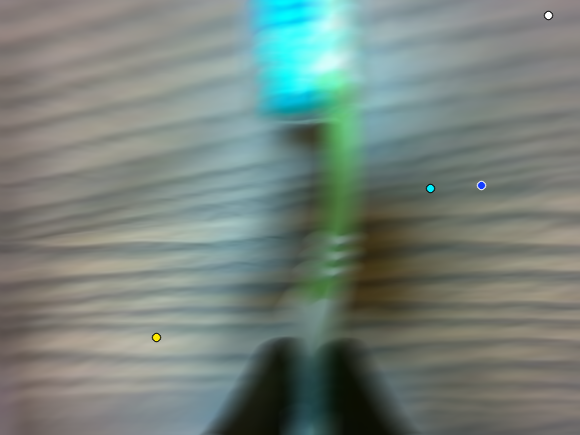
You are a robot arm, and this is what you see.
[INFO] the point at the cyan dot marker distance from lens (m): 0.117
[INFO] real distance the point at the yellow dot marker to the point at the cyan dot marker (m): 0.096
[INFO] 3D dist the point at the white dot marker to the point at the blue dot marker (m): 0.051
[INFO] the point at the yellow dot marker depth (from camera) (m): 0.128
